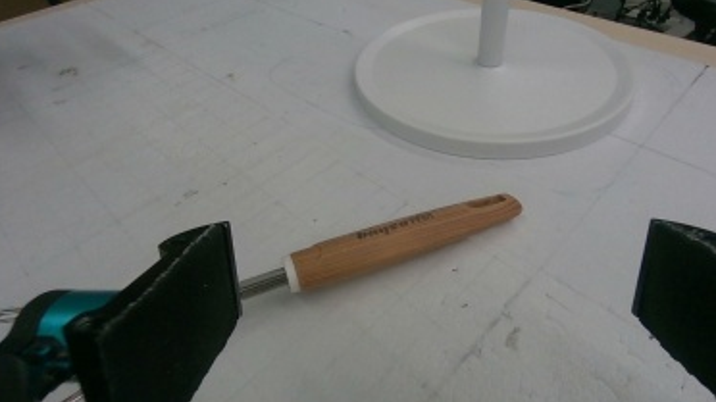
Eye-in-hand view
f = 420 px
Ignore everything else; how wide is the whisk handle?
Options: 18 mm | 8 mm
18 mm
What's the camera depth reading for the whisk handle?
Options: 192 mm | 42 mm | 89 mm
192 mm
